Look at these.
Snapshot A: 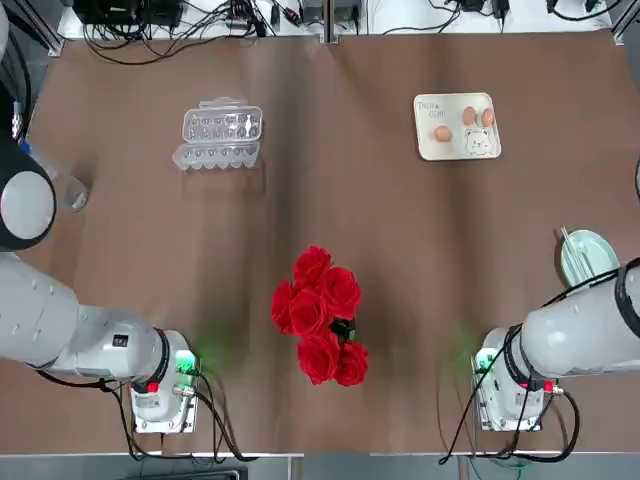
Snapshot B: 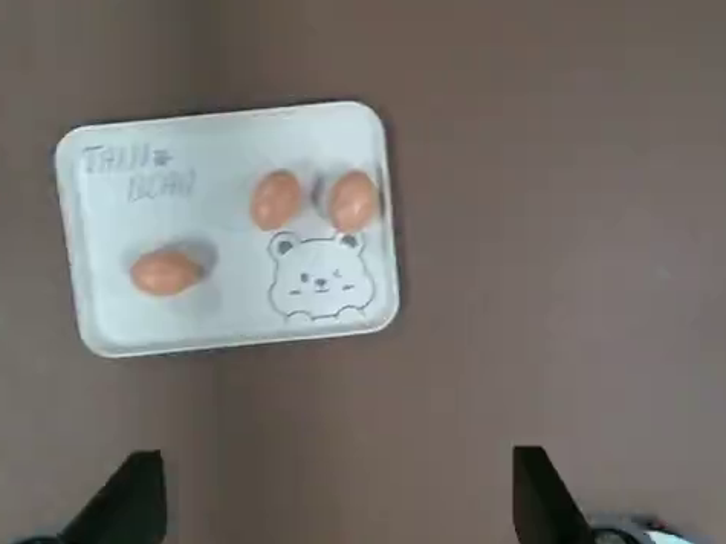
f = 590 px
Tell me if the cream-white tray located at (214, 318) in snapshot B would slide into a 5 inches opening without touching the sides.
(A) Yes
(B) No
B
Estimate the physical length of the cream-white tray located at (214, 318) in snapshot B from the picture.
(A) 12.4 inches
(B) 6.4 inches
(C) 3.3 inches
A
